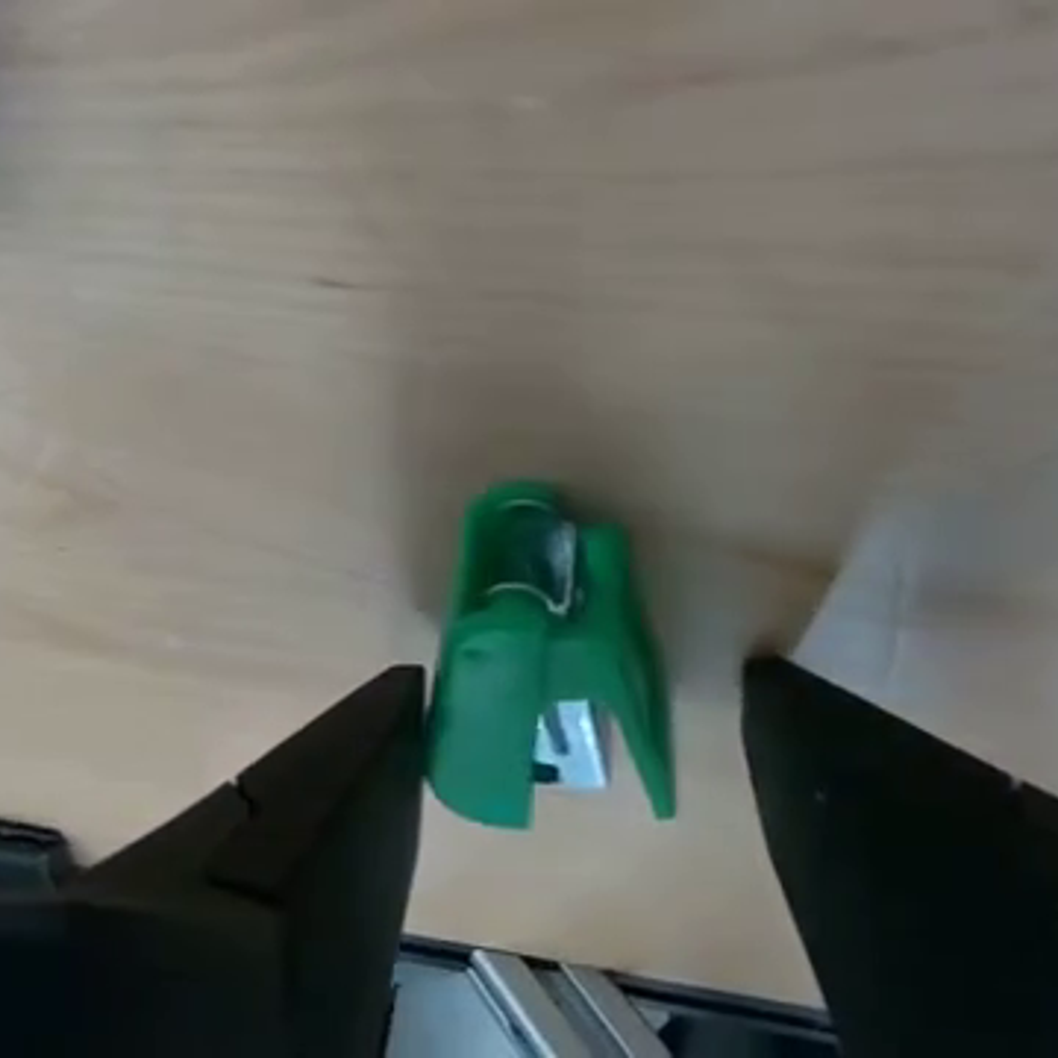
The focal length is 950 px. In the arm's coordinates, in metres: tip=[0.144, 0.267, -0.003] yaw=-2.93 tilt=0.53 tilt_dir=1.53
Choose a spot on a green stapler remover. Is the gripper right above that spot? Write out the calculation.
Green stapler remover: at (548, 700)
Going straight down, the gripper lands at: (584, 695)
Offset right in the picture ~ -0.003 m
Offset up in the picture ~ 0.017 m
Picture right, in the arm's axes = (cos(yaw), sin(yaw)) = (cos(-2.93), sin(-2.93)) = (-0.978, -0.210)
Picture up, in the arm's axes = (-sin(yaw), cos(yaw)) = (0.210, -0.978)
Move = offset right * picture right + offset up * picture up = -0.003 * (-0.978, -0.210) + 0.017 * (0.210, -0.978) = (0.007, -0.016) m
New position = tip + move = (0.144, 0.267) + (0.007, -0.016) = (0.151, 0.251) m
Distance to move = sqrt(0.007**2 + (-0.016)**2) = 0.017 m
Lined up (within 0.02 m)? 0.017 < 0.02, so yes
